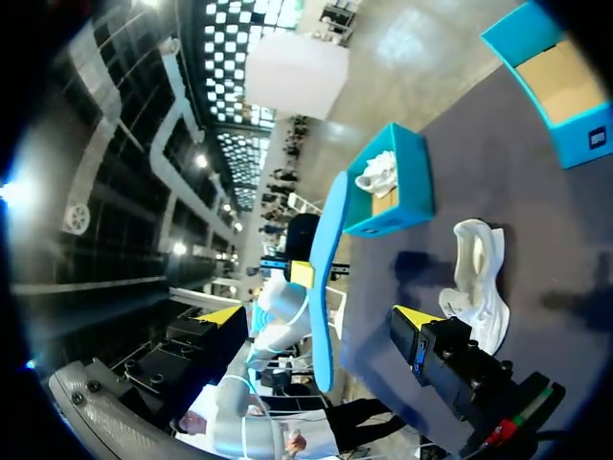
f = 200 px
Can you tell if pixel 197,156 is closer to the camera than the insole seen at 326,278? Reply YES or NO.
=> NO
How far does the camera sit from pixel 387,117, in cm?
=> 226.5
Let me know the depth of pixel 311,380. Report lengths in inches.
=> 128.8
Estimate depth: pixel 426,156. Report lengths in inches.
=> 21.9
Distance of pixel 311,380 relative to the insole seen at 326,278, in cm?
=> 420.7
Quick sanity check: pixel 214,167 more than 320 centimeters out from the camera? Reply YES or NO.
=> YES
